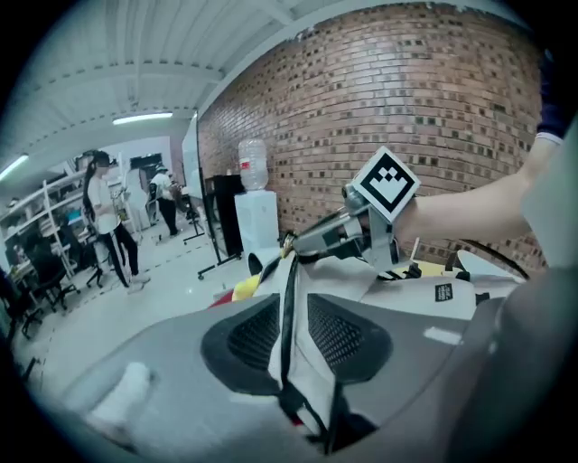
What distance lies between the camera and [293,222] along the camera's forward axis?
1.368 m

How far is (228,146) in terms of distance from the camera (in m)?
1.725

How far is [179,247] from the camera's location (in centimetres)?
201.5

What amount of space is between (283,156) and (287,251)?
120.9cm

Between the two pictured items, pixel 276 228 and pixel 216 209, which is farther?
pixel 216 209

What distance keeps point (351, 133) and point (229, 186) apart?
1.362 metres

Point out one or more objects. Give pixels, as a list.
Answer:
- black strap (288, 298)

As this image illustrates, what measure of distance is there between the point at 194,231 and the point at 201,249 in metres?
1.037

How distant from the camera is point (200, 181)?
3.805 feet

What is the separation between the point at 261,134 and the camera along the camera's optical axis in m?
1.272

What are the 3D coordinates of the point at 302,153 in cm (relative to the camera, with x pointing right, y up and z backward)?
(10.4, 63.7, -106.1)

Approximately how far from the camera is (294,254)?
221 mm

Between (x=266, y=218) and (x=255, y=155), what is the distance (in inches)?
21.88

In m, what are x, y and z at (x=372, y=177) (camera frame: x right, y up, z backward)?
(0.091, 0.057, -0.134)

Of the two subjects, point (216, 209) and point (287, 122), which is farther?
point (216, 209)

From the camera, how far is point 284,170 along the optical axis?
4.059 feet

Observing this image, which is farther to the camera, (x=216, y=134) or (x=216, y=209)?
(x=216, y=134)

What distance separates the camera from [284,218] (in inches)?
56.21
